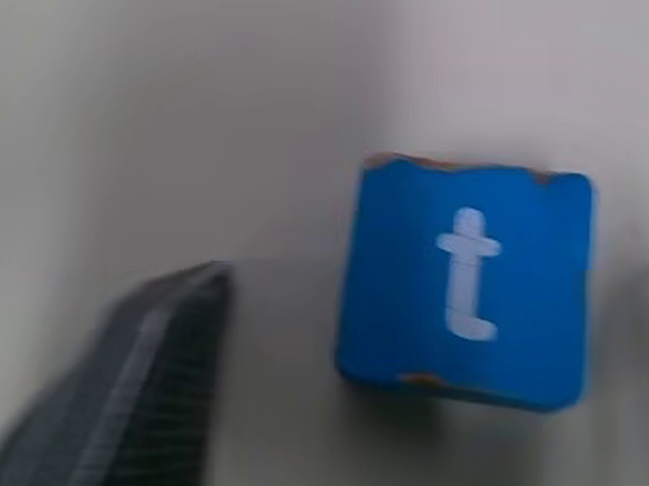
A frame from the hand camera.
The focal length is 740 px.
I need to know if the surface at (325,82) is closer than 0.2 metres to the camera. (Y/N) -> Y
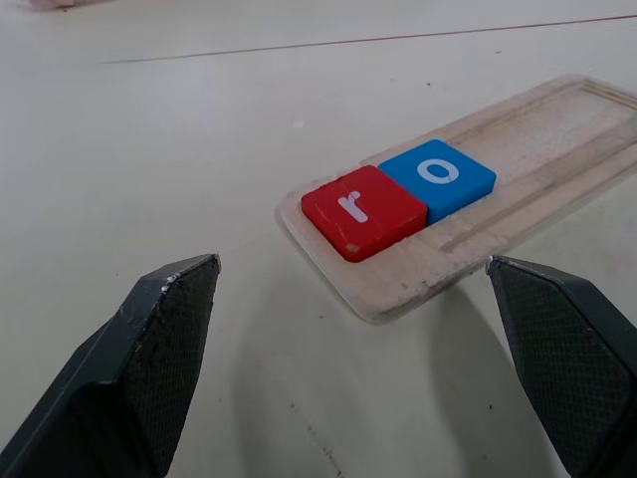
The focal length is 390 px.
I need to know if the surface at (272,249) is closer than 0.076 metres to the camera. (Y/N) -> N
